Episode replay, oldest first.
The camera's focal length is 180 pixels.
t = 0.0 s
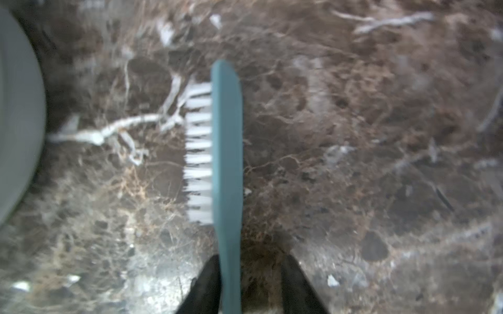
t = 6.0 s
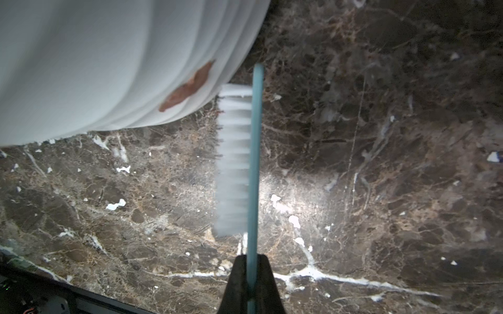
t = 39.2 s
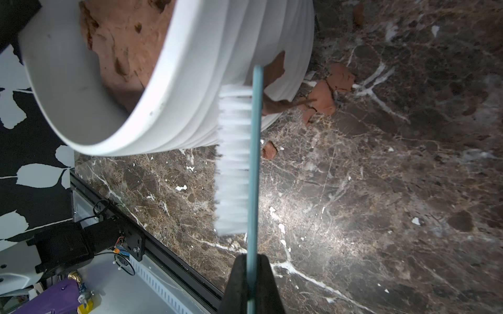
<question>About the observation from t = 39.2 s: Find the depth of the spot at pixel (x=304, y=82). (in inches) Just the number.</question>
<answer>8.0</answer>
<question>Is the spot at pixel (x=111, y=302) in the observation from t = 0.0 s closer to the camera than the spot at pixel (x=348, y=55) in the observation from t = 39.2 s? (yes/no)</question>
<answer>Yes</answer>
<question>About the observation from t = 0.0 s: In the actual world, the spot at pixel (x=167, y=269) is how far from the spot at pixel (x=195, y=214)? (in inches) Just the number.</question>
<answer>1.3</answer>
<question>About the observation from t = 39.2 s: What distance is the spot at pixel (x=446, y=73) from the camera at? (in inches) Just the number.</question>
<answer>5.9</answer>
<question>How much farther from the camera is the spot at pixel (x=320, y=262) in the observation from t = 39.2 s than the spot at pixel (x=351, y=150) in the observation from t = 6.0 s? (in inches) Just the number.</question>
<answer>3.3</answer>
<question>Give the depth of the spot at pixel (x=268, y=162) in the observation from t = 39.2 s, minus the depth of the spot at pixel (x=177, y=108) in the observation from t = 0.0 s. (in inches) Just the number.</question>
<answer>5.2</answer>
